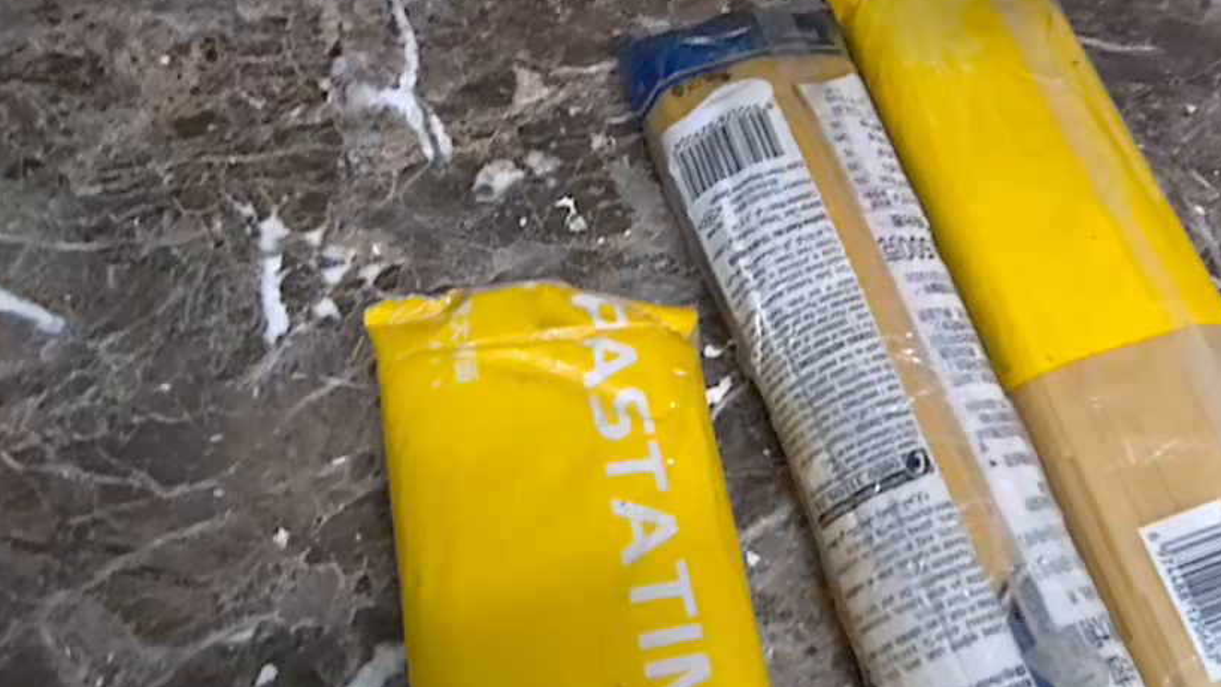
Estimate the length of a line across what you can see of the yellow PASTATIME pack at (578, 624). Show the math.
True size ≈ 7.9 cm
Endpoints: (407, 649), (748, 600)
Size in pixels = √((748 - 407)² + (649 - 600)²) = 345 px
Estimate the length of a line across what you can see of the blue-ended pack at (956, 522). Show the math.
True size ≈ 6.1 cm
Endpoints: (823, 573), (1047, 488)
Size in pixels = √((1047 - 823)² + (573 - 488)²) = 240 px
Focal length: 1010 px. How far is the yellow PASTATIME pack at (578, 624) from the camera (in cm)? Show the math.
Distance = focal length × true size / size in pixels = 1010 × 7.9 / 345 = 23.1 cm
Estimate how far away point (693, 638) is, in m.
0.232
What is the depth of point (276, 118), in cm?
31.4
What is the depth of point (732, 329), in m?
0.296
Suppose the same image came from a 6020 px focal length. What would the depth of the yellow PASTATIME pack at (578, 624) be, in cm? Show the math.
Distance = focal length × true size / size in pixels = 6020 × 7.9 / 345 = 137.8 cm
